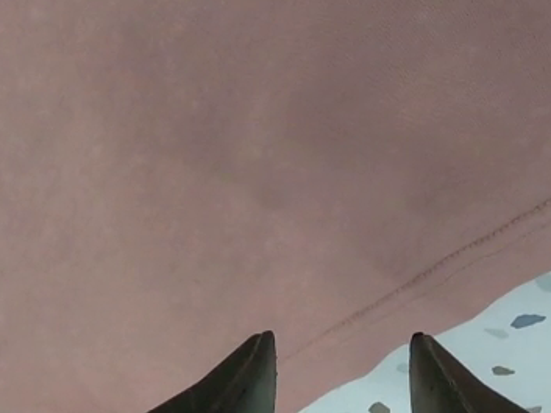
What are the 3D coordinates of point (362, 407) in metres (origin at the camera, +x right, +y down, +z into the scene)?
(0.034, 0.079, 0.234)

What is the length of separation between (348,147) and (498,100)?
0.130ft

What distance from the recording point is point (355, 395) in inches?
9.01

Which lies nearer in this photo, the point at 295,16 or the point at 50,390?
the point at 295,16

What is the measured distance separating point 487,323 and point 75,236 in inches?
5.28

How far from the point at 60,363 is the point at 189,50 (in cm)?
13.6

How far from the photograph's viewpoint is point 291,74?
15.2cm

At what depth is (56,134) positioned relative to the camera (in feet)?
0.553

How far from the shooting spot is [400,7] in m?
0.140

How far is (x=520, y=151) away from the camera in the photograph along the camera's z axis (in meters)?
0.159

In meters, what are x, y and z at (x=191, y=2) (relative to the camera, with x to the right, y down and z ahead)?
(-0.018, -0.045, 0.144)

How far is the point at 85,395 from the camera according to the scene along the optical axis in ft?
0.789

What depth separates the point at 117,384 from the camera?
9.24 inches

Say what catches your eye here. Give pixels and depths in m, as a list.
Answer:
- hem (522,240): 0.177 m

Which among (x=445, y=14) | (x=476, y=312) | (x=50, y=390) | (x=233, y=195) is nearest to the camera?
(x=445, y=14)

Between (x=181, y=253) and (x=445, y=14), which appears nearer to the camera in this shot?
(x=445, y=14)

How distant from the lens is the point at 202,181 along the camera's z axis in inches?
6.84

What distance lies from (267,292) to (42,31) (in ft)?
0.316
